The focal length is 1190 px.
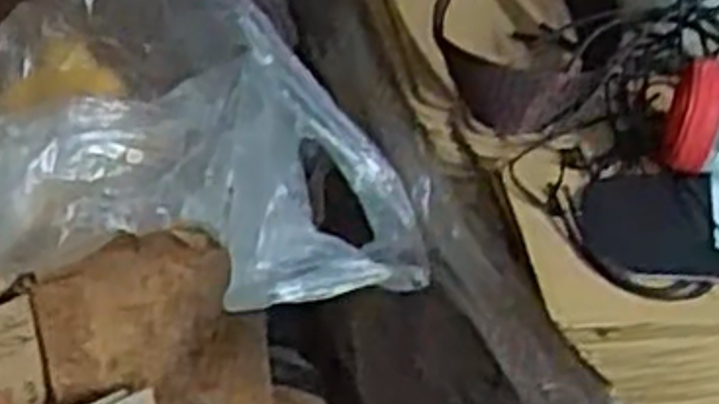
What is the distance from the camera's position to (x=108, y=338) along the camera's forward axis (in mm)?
564

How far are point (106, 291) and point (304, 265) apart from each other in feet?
0.474

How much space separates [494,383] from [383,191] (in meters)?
0.229

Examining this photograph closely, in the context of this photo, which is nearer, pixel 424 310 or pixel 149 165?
pixel 149 165

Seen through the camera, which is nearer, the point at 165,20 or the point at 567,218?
the point at 567,218

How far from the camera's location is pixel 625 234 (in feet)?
1.451

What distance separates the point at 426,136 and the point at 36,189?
6.16 inches

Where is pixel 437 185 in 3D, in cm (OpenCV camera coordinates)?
(3.2, -0.7, 48.4)

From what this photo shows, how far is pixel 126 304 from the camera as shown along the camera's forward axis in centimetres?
56.0

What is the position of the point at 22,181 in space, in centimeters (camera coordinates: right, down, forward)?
(-13.3, -0.8, 46.3)

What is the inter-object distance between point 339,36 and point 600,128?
13.7cm

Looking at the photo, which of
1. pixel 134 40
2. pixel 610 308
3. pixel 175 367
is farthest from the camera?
pixel 175 367

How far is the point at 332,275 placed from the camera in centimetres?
45.7

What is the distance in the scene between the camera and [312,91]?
1.526 ft

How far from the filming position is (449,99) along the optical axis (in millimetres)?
479

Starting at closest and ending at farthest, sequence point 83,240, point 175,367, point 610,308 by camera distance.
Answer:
point 610,308
point 83,240
point 175,367

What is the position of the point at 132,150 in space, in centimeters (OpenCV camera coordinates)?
(-9.3, -2.1, 48.1)

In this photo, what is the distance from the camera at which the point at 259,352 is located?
2.051 ft

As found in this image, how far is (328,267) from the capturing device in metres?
0.455

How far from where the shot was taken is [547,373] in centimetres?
43.5

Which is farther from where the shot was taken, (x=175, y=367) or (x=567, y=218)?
(x=175, y=367)

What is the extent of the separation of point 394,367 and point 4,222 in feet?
0.875
